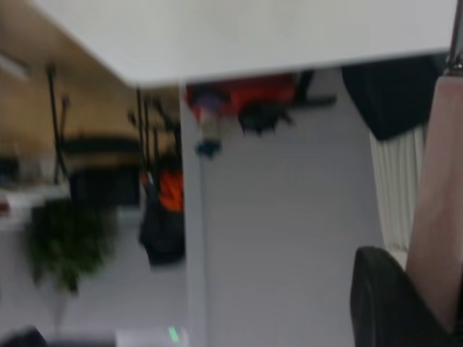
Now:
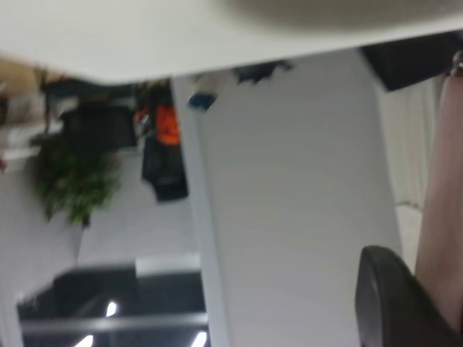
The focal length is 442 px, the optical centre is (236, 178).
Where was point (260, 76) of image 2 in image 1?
[263, 127]
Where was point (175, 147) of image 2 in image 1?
[177, 213]
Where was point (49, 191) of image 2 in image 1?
[41, 256]
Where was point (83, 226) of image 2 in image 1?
[70, 295]
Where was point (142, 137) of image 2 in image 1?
[145, 199]
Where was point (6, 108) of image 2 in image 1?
[17, 167]
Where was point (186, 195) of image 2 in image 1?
[180, 263]
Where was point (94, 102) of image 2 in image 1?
[101, 162]
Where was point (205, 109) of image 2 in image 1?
[211, 157]
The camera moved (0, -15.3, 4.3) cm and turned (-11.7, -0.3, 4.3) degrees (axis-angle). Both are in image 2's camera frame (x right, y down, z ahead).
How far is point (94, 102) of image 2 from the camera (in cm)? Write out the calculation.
Match in image 1: (101, 162)
Lens distortion: small
With the camera's turn undone = (101, 162) rotated by (11.7, 0.3, -4.3) degrees = (96, 80)
Disparity in y = 80 - 102 = -22 px
Pixels from centre = 80 - 178 = -98 px
Depth = (focal length * move down - pixels from centre * move ahead) / disparity = (442 * (-15.3) - (-98) * 4.3) / (-22) = (-6762.6 - (-421.4)) / (-22) = -6341.2 / (-22) = 288.2 cm
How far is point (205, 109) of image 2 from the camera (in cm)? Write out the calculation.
Match in image 1: (211, 157)
Lens distortion: small
With the camera's turn undone = (211, 157) rotated by (11.7, 0.3, -4.3) degrees = (208, 66)
Disparity in y = 66 - 109 = -43 px
Pixels from centre = 66 - 178 = -112 px
Depth = (focal length * move down - pixels from centre * move ahead) / disparity = (442 * (-15.3) - (-112) * 4.3) / (-43) = (-6762.6 - (-481.6)) / (-43) = -6281 / (-43) = 146.1 cm
